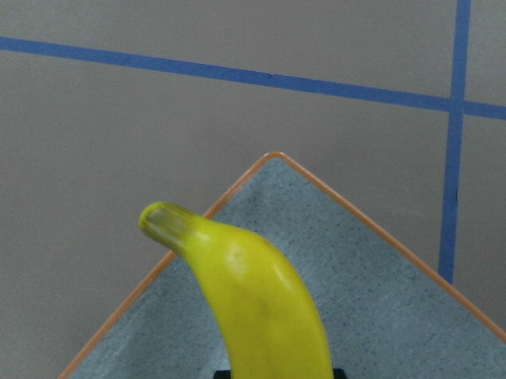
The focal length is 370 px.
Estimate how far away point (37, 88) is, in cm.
26.6
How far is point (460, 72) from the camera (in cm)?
26.4
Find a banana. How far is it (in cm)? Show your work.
Position in the image: (258, 299)
Endpoints: (211, 309), (289, 262)
Apparent size = √((289 - 211)² + (309 - 262)²) = 91 px
Real size ≈ 3.5 cm
Depth = focal length · real size / apparent size = 370 · 3.5 / 91 = 14.2 cm
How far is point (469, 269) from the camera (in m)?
0.245
